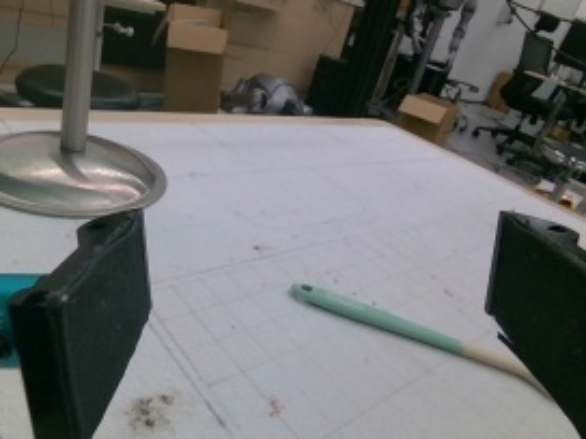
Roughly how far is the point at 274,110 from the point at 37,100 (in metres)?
1.651

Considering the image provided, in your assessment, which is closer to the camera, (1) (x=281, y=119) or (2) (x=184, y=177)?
(2) (x=184, y=177)

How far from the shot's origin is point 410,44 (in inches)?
141.52

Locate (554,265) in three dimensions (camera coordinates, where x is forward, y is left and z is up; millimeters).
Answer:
(82, -45, -8)

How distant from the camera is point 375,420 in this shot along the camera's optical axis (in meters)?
0.225

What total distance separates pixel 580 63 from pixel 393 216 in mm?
3483

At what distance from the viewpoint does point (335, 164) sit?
0.547 meters

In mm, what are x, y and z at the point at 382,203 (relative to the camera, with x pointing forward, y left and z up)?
(481, -91, 17)

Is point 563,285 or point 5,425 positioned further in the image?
point 5,425

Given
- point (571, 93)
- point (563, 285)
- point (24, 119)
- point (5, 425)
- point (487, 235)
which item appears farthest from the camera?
point (571, 93)

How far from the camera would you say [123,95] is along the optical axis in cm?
123.7

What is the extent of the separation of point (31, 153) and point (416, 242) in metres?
0.322

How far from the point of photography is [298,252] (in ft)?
1.138

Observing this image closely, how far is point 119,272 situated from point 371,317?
0.231 metres

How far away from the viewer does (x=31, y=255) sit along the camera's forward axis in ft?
0.855

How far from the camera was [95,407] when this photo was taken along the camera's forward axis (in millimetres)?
70

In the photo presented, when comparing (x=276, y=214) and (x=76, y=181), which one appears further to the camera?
(x=276, y=214)

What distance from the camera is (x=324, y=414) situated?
22.1cm

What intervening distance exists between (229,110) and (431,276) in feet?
8.257

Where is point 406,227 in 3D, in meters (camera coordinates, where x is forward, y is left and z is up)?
(0.441, -0.105, -0.007)

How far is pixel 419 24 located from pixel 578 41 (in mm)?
1096

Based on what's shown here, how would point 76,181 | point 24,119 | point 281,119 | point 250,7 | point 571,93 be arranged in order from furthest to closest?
point 571,93 → point 250,7 → point 281,119 → point 24,119 → point 76,181

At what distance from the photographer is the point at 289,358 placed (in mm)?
246
